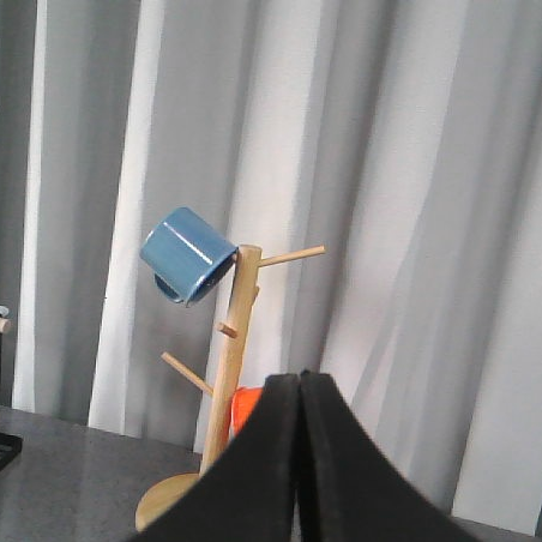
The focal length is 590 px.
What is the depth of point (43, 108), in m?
0.642
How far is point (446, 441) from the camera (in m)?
0.703
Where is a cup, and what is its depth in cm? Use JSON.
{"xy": [187, 254], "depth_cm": 53.2}
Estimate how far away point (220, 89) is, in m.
0.654
